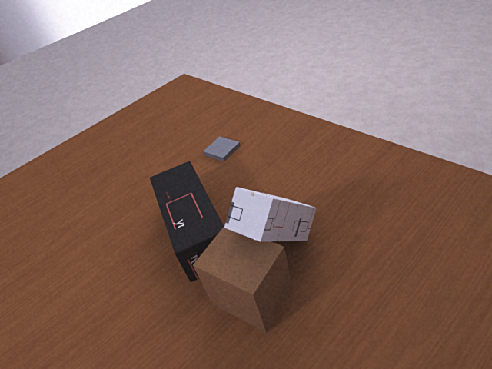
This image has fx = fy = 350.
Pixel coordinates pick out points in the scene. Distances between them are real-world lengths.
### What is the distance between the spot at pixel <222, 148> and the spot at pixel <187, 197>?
0.178 m

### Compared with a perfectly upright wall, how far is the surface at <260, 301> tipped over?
0 degrees

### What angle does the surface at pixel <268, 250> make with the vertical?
90 degrees

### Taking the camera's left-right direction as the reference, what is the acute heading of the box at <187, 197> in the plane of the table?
67 degrees

